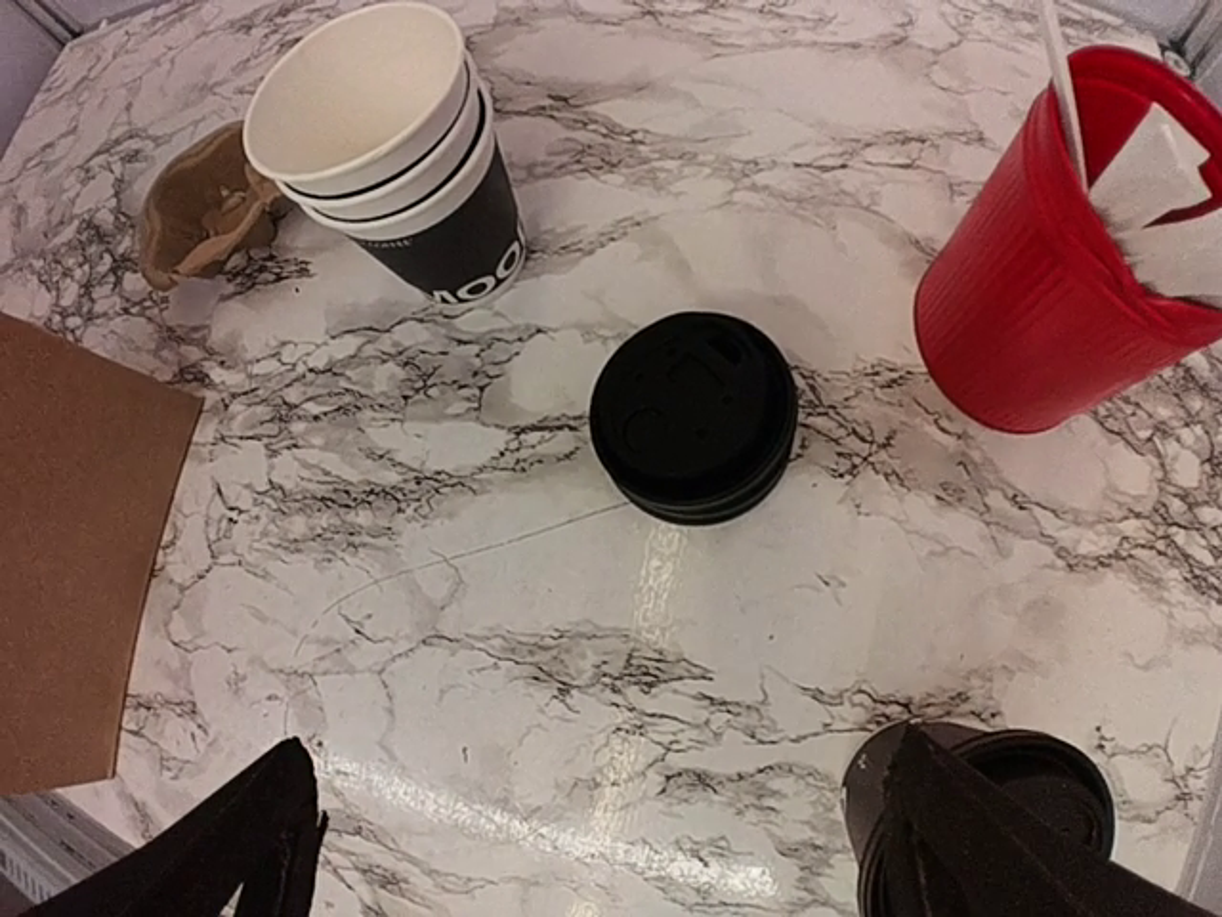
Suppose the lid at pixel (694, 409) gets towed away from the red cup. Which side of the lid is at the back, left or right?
right
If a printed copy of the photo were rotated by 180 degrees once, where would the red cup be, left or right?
left
